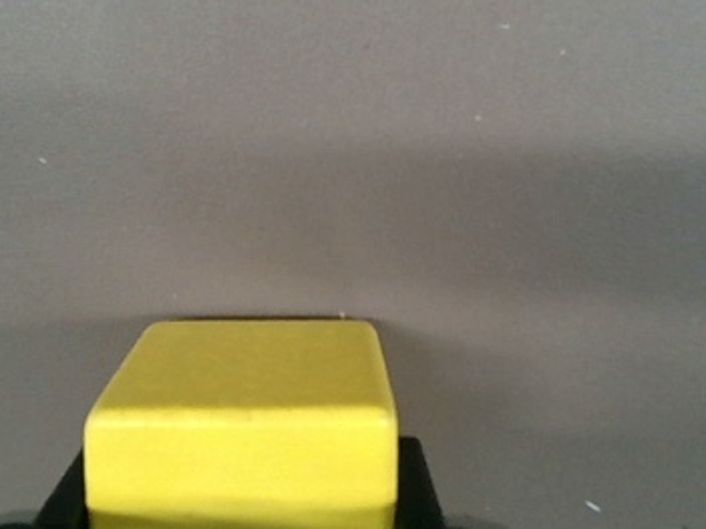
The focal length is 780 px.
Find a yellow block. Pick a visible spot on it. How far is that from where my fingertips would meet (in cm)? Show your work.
Where the fingertips would meet: pixel (259, 479), depth ~ 16.4 cm
Yellow block: pixel (246, 439), depth ~ 12.5 cm
Forward = object depth - fingertip depth = 12.5 - 16.4 = -3.9 cm
Right of the fingertips ~ 0.0 cm
Down from the fingertips ~ -2.1 cm
Straight-line distance = sqrt(forward**2 + right**2 + down**2) = sqrt((-3.9)**2 + 0.0**2 + (-2.1)**2) = 4.4 cm
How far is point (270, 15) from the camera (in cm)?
15.9
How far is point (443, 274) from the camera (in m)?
0.17
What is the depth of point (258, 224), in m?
0.17
